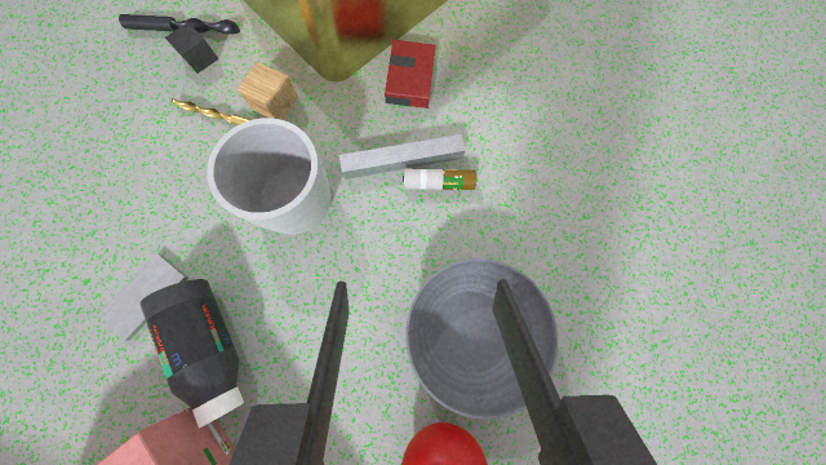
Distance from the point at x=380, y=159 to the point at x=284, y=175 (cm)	9.0
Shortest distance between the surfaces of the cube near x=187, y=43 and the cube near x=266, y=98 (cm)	6.1
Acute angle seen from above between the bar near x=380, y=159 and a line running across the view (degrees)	12
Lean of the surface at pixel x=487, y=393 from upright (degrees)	38
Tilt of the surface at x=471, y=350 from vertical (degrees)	90
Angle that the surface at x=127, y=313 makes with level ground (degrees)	0
